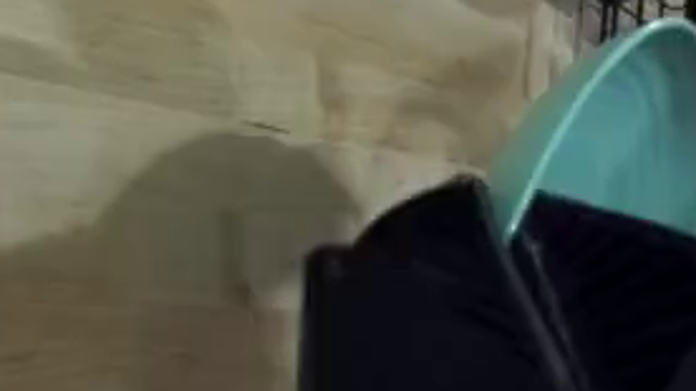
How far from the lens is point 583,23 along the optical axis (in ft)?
2.20

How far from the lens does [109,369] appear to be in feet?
1.27

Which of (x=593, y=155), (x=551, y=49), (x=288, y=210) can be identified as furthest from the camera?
(x=551, y=49)

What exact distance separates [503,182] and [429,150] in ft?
1.14

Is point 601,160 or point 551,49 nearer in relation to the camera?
point 601,160

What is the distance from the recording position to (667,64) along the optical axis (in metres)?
0.23

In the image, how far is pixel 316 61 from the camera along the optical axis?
49.1 centimetres

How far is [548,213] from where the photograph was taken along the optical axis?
0.19 metres

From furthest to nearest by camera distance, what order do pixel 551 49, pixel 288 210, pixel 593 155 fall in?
pixel 551 49
pixel 288 210
pixel 593 155

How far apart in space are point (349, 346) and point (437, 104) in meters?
0.41

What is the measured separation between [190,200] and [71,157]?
0.201ft

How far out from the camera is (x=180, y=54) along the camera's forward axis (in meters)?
0.43

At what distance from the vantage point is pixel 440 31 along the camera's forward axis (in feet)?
1.84

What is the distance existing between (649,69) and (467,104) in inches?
13.29

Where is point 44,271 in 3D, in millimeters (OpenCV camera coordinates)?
(-126, 31, 373)

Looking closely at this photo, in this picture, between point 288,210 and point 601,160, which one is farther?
point 288,210

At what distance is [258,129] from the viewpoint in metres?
0.46

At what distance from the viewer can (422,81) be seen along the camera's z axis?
54.5 centimetres

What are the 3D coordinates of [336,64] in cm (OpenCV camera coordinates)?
(-0.7, -7.2, 50.1)

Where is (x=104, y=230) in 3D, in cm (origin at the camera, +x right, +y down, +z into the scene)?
(-10.6, 1.5, 39.4)

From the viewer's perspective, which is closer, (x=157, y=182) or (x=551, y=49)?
(x=157, y=182)

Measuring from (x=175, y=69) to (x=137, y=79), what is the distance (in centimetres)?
2.2

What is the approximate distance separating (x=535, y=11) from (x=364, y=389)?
531 mm
